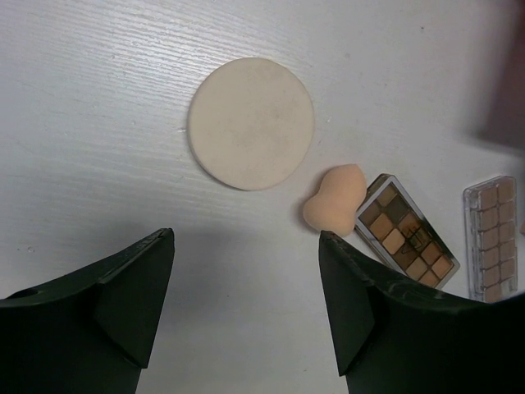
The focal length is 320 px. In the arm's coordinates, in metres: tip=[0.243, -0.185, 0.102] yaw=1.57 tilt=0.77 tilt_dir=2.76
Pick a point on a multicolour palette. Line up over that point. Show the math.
Multicolour palette: pixel (392, 225)
Going straight down, the gripper lands at: (207, 202)
Offset right in the image ≈ 0.158 m
Offset up in the image ≈ -0.028 m
Image right, in the arm's axes = (cos(yaw), sin(yaw)) = (cos(1.57), sin(1.57)) = (0.001, 1.000)
Image up, in the arm's axes = (-sin(yaw), cos(yaw)) = (-1.000, 0.001)
Move = offset right × image right + offset up × image up = 0.158 × (0.001, 1.000) + (-0.028) × (-1.000, 0.001) = (0.028, 0.158) m
Goal = tip + move = (0.243, -0.185) + (0.028, 0.158) = (0.271, -0.027) m
Distance to move = √(0.028² + 0.158²) = 0.160 m
Lined up before moving (within 0.02 m)? 0.160 ≥ 0.02, so no
